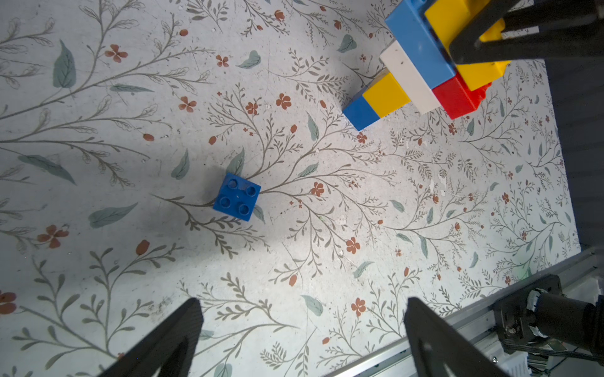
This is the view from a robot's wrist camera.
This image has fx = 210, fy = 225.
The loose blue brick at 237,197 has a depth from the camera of 180 mm.
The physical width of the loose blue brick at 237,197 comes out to 32 mm.
